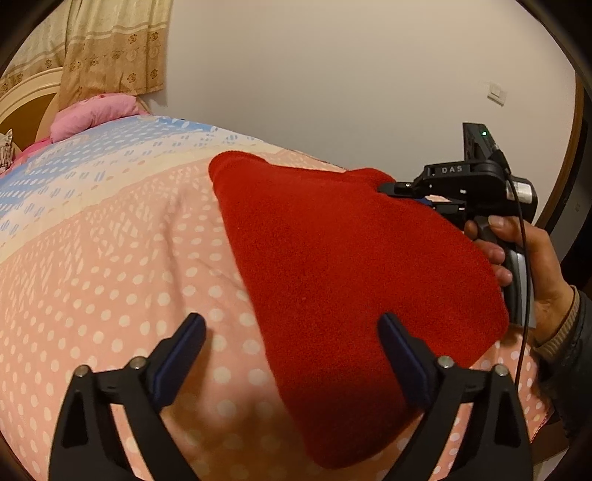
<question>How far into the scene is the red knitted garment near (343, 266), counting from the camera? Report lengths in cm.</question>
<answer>about 13.6 cm</answer>
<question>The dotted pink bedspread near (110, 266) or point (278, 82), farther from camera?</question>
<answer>point (278, 82)</answer>
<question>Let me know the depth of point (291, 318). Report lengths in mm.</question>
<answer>about 120 mm</answer>
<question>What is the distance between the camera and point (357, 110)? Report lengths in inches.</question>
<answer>about 39.0 in</answer>
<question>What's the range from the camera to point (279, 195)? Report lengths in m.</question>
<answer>about 0.179 m</answer>
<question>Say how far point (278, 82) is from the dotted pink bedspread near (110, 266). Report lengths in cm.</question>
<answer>about 143.9 cm</answer>
